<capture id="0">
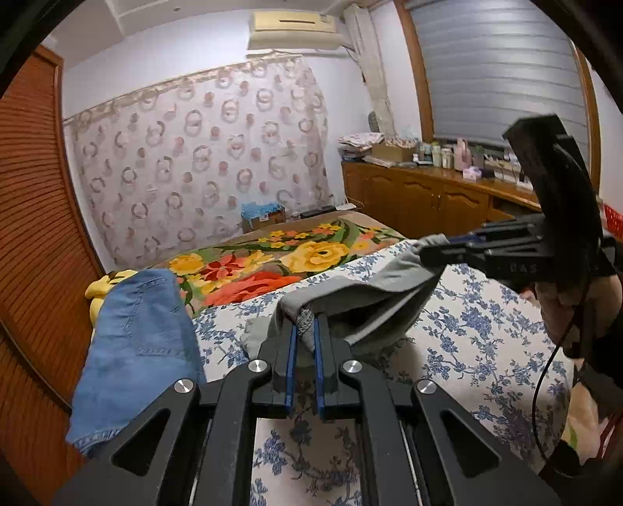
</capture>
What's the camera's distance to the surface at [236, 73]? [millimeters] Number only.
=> 1479
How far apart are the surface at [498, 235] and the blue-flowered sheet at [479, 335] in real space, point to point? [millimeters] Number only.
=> 237
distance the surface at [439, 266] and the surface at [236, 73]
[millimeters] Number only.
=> 2152
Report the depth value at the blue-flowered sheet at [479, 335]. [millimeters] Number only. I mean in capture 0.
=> 276
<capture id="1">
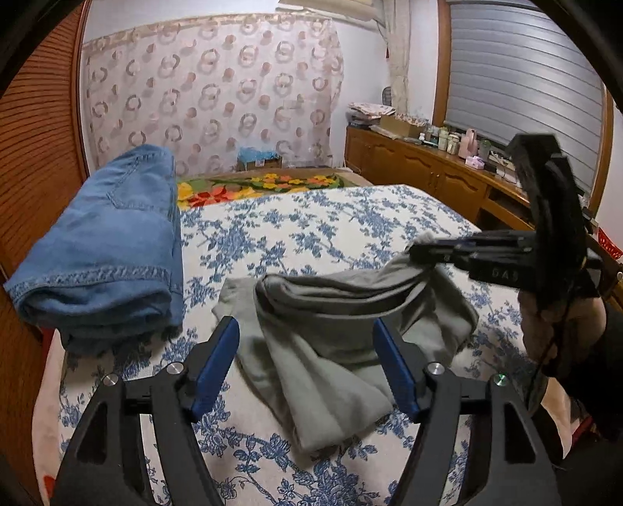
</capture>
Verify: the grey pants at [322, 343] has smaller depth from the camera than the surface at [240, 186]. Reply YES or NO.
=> YES
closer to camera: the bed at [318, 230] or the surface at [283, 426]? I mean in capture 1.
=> surface at [283, 426]
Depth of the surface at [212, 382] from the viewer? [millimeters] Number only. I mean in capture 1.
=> 77
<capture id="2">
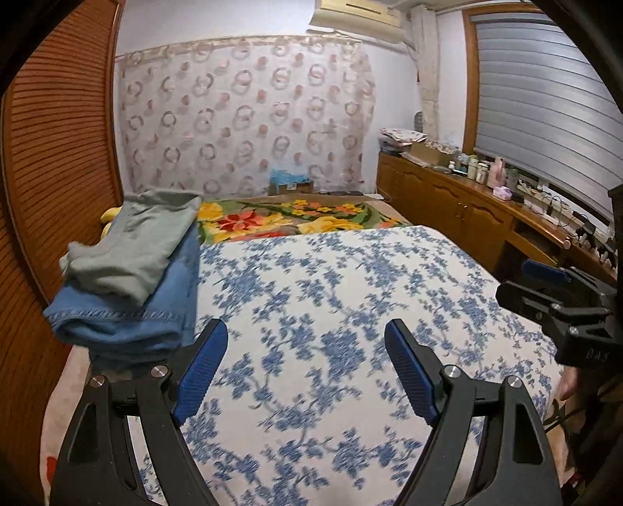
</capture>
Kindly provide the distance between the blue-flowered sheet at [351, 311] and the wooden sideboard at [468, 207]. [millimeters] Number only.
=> 1408
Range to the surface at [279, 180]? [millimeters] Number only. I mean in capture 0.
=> 2013
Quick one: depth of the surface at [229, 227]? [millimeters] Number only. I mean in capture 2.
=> 1094
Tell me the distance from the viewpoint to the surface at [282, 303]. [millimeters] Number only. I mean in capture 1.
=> 152
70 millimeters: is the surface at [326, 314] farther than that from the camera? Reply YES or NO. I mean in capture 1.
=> YES
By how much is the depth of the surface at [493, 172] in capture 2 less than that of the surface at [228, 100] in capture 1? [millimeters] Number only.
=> 342
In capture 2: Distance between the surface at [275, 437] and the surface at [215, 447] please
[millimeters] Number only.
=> 53
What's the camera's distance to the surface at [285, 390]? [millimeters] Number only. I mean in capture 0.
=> 69
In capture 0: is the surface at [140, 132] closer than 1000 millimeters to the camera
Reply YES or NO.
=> NO
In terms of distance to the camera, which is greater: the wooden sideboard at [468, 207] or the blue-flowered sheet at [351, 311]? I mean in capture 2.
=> wooden sideboard
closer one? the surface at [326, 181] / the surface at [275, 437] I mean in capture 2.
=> surface at [275, 437]
